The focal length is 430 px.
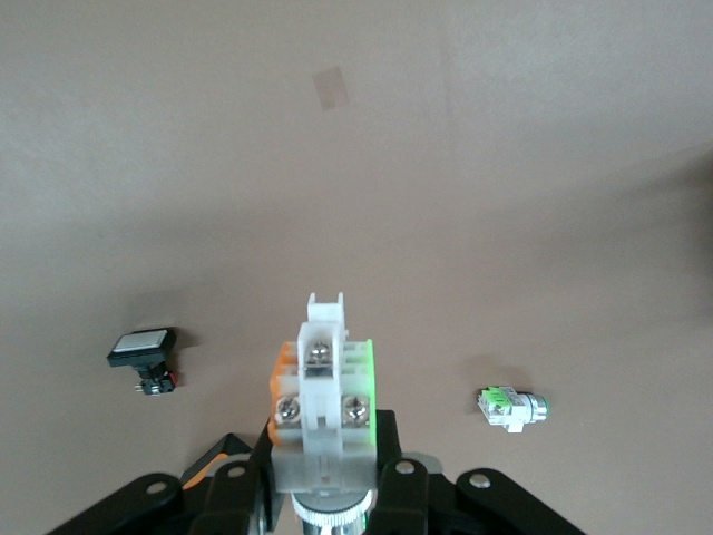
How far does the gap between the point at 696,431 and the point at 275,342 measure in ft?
1.57

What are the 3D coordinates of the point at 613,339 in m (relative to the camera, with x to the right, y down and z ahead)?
(0.261, 0.069, 0.441)

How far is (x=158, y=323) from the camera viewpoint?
15.87 inches

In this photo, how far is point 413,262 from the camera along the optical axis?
40.2 centimetres

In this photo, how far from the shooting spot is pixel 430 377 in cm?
44.0

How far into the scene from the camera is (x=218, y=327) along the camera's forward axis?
0.41 m

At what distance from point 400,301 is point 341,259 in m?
0.07

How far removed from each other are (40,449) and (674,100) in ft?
2.25

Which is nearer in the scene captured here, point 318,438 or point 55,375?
point 318,438

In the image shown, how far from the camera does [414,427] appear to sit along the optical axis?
1.496 feet

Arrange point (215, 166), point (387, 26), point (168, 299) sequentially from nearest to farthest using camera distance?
point (387, 26)
point (215, 166)
point (168, 299)

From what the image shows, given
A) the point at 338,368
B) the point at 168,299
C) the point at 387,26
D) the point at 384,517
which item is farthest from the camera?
the point at 168,299

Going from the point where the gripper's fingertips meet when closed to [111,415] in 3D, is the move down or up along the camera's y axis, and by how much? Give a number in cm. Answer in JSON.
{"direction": "down", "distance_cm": 8.1}

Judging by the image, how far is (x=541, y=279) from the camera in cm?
41.6

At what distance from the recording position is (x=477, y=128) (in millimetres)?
370

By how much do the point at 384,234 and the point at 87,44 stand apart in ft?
0.92

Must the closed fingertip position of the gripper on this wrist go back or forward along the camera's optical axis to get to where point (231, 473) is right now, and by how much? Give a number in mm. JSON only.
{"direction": "back", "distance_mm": 48}

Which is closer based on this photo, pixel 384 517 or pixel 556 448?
pixel 384 517

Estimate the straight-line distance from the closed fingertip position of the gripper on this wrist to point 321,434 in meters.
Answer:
0.05

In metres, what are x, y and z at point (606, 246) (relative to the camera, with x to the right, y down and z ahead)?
(0.236, -0.024, 0.411)

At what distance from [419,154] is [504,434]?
1.021 ft

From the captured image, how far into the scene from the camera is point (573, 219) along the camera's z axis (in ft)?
1.31

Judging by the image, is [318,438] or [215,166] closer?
[318,438]

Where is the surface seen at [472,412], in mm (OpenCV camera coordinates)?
(119, 149, 455)

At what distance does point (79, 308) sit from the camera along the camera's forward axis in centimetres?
39.4

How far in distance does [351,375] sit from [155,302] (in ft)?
1.08

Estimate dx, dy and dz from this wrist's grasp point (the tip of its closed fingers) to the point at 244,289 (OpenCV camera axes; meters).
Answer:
(-0.096, -0.047, 0.235)
